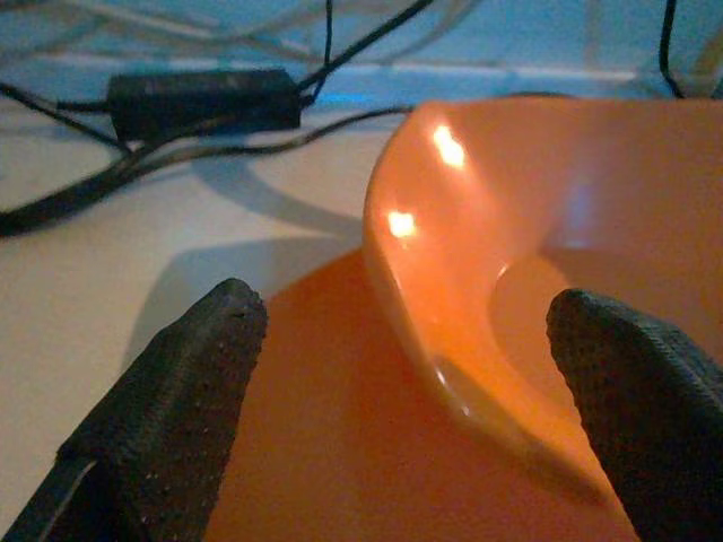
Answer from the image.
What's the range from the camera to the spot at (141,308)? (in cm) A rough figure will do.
20
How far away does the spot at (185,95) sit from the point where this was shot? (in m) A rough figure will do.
0.32
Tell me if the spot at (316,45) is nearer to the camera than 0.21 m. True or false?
False
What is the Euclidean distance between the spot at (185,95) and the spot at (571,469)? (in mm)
332
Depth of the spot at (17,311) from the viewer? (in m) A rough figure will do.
0.20
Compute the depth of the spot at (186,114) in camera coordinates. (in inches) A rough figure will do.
13
